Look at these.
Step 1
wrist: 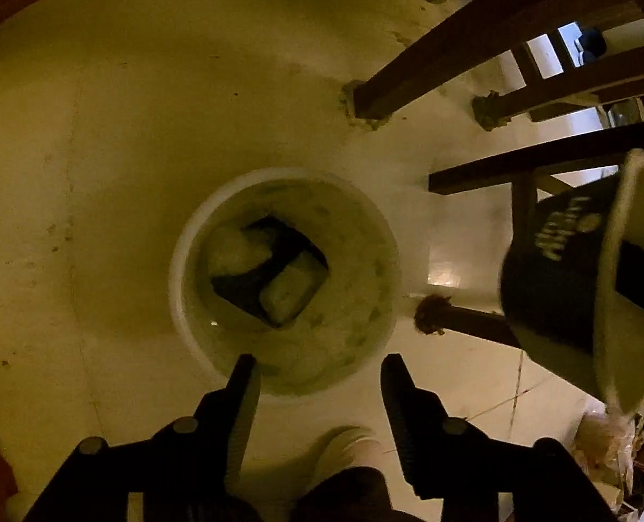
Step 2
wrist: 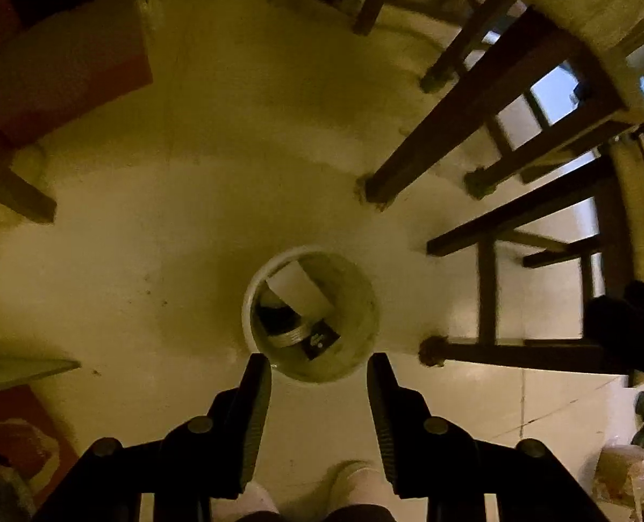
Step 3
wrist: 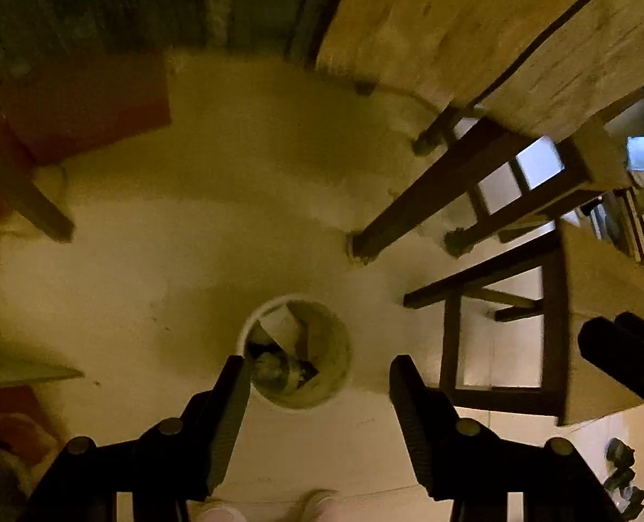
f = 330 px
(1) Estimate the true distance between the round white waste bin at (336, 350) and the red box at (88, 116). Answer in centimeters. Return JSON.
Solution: {"estimate_cm": 67.3}
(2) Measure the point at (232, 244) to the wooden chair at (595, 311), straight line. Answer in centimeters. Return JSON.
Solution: {"estimate_cm": 62.1}
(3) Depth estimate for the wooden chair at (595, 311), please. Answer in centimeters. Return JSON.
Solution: {"estimate_cm": 29.7}
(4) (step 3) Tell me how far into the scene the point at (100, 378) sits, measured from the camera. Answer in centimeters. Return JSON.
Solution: {"estimate_cm": 49.4}
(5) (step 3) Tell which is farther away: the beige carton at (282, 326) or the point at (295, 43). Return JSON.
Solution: {"estimate": "beige carton at (282, 326)"}
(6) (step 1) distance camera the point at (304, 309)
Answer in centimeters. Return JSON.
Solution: {"estimate_cm": 34.9}
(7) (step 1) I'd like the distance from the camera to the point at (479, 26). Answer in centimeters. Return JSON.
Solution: {"estimate_cm": 21.1}
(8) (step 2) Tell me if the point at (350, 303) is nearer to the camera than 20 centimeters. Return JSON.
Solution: {"estimate": false}
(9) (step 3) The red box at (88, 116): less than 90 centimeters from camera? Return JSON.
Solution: {"estimate": true}
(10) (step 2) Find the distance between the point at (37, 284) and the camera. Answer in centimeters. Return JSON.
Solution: {"estimate_cm": 44.2}
